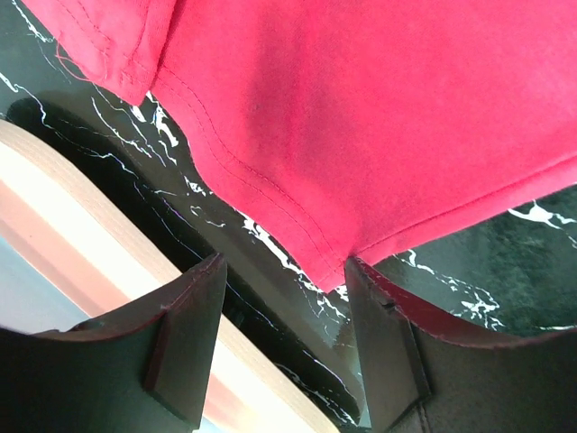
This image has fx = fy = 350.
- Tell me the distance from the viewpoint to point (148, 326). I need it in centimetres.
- 7.3cm.
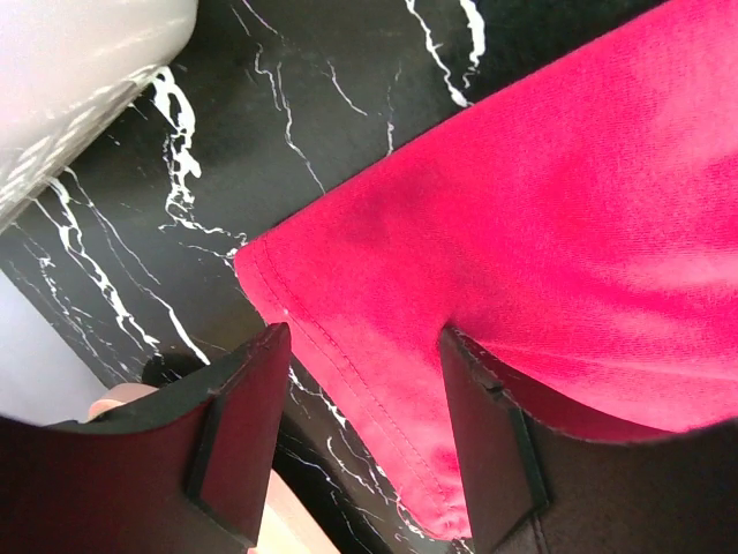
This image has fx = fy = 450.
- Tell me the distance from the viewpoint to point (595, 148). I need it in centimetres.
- 9.9cm.
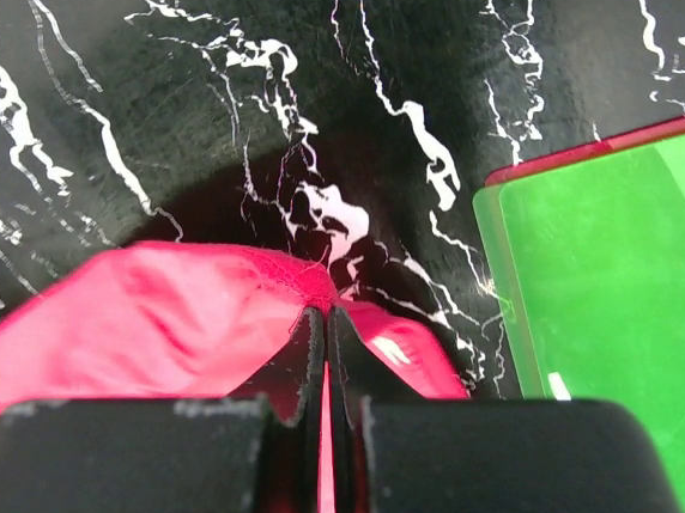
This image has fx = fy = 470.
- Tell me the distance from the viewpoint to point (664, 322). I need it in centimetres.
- 22.5cm.
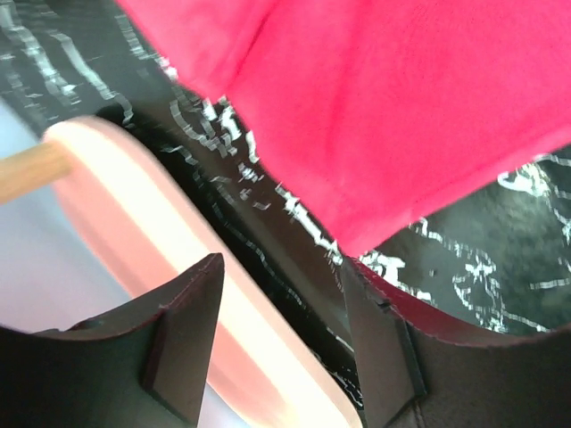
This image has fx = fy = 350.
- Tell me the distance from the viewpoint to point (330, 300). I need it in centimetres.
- 24.8cm.
